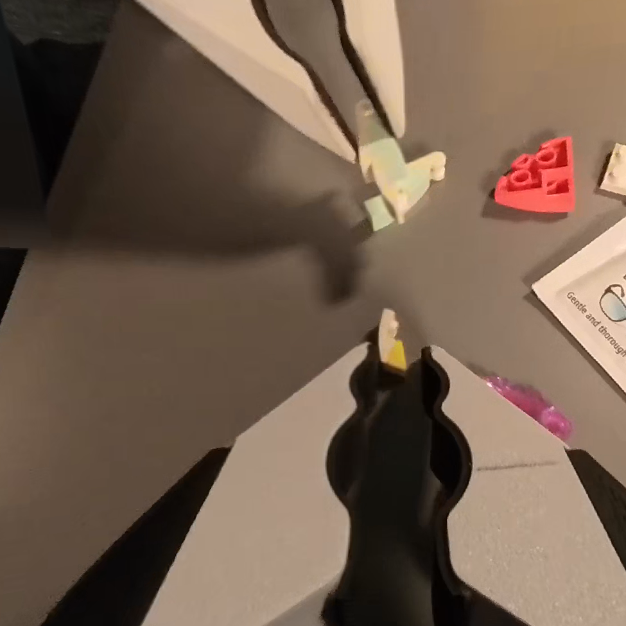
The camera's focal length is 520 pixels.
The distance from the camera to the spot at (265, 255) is 179 millimeters.
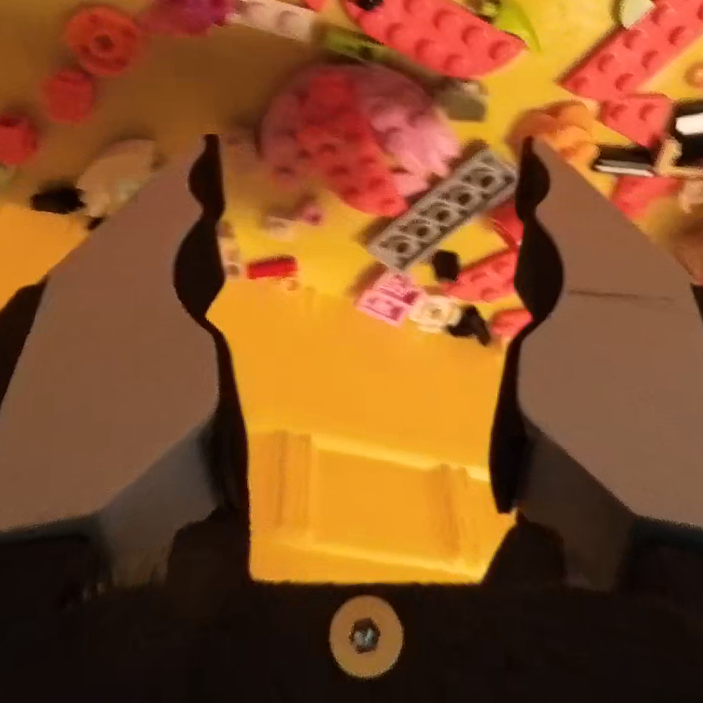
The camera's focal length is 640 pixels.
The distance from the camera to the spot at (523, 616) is 58 millimeters.
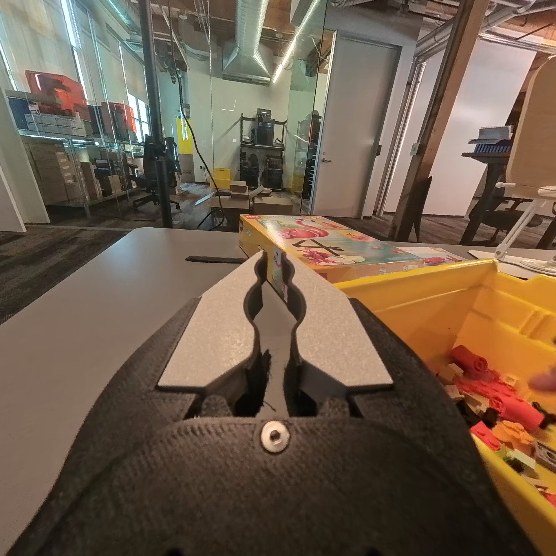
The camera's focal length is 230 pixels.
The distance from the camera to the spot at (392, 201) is 4745 millimeters.
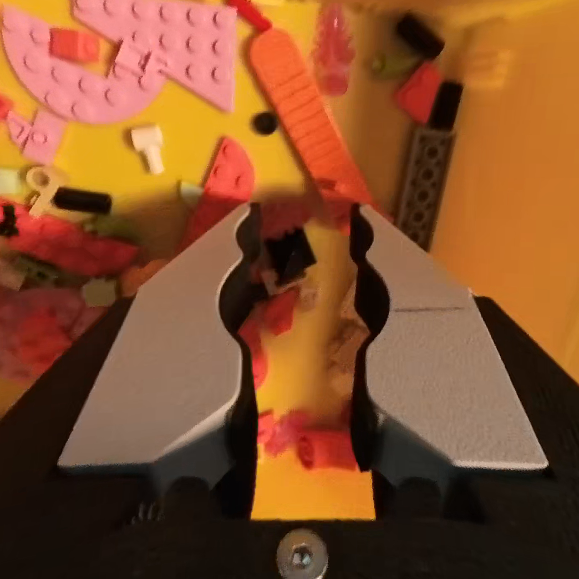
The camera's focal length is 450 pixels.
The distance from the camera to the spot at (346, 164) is 154 millimeters.
